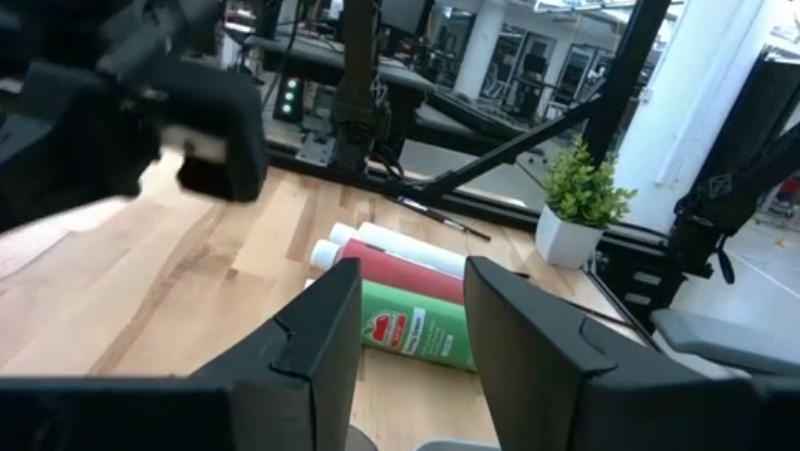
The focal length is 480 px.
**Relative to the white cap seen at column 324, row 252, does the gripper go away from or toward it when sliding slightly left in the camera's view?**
toward

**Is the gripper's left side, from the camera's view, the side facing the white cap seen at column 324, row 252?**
yes

